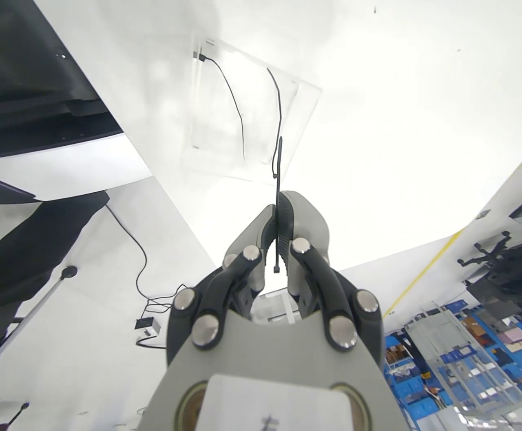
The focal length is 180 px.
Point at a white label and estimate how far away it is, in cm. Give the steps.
Pixel: (234, 403)
Edge pixels: (203, 402), (349, 402)
Size in the image = 349 - 203 = 146 px
True size ≈ 3.7 cm
Depth = focal length * true size / size in the image = 180 * 3.7 / 146 = 4.6 cm
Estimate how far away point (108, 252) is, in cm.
105.0
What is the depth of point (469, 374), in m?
3.271
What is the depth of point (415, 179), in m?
0.293
